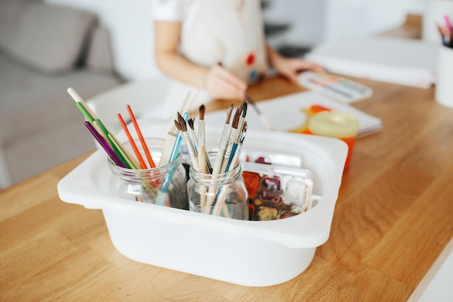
Comparing how far the notebook at pixel (296, 113) and the paintbrush at pixel (220, 154) are from the camera, the nearer is the paintbrush.
The cup of colored pencils at pixel (139, 164) is at a depth of 29 inches.
The maximum extent of the notebook at pixel (296, 113) is roughly 12 inches.
